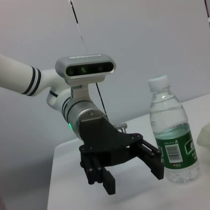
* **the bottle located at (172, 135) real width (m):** 0.06
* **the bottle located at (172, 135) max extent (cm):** 18
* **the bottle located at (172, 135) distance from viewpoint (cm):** 42
